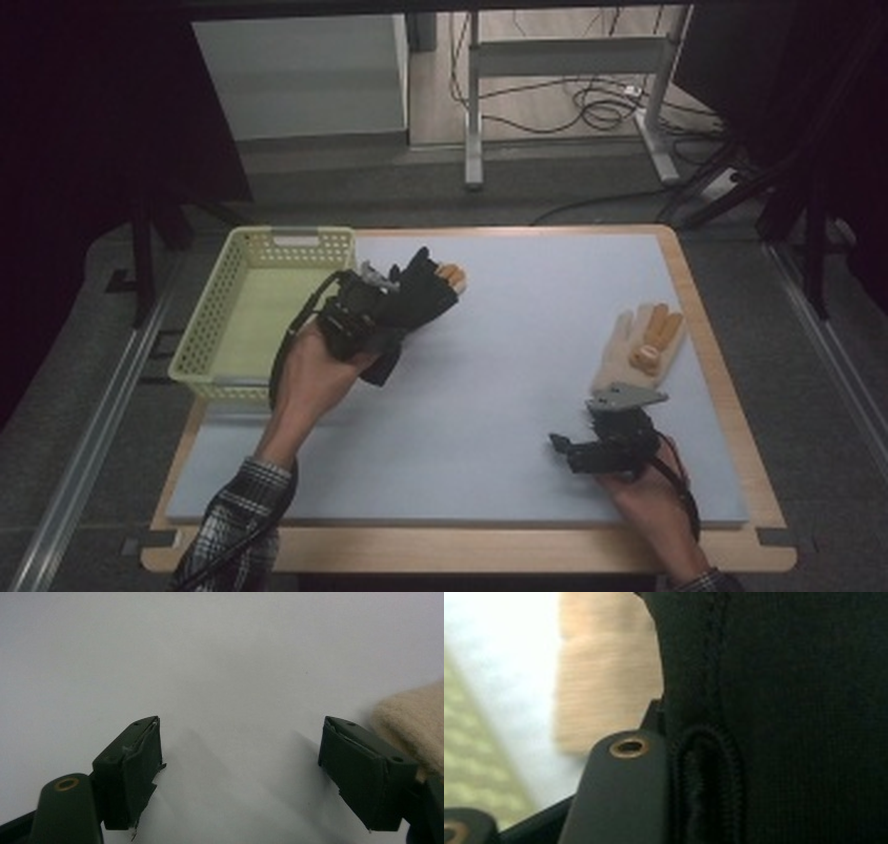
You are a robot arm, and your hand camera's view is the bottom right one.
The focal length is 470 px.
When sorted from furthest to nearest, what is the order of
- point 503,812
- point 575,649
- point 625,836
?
point 575,649
point 503,812
point 625,836

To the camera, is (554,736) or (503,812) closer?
(503,812)

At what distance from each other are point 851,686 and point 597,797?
4.1 cm

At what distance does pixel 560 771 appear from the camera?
0.762 feet

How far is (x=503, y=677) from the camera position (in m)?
0.25

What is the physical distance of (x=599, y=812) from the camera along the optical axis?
6.9cm

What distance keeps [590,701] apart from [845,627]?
0.16 m

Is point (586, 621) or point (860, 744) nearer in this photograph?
point (860, 744)

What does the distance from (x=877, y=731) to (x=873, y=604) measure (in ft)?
0.07

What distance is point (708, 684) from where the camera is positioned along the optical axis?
2.99 inches

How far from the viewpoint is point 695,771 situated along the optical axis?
76 millimetres

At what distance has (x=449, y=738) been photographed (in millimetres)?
201

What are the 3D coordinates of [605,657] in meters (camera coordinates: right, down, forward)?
(-0.025, -0.027, 0.217)

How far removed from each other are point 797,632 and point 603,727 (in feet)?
0.48

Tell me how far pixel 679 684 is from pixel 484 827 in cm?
3.4

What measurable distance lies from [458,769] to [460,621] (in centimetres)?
11.0

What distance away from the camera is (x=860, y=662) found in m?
0.07

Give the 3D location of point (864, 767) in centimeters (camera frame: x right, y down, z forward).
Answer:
(2.9, 0.7, 6.7)

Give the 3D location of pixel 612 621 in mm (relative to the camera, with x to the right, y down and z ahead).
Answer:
(-23, -44, 219)

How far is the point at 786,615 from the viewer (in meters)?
0.07

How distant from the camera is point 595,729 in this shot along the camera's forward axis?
211mm

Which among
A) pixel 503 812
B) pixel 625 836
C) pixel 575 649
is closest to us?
pixel 625 836

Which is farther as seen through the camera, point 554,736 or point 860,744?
point 554,736
